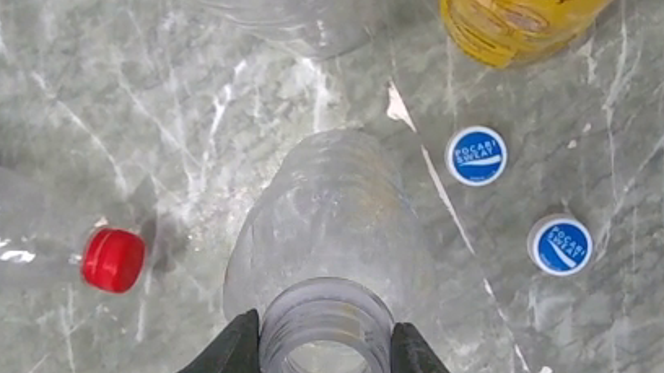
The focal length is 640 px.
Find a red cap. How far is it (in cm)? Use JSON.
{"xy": [116, 254], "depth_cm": 31.4}
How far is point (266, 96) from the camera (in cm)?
33.5
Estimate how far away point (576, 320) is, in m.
0.34
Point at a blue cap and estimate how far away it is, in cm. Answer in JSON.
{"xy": [477, 152], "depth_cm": 31.3}
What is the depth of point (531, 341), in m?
0.34
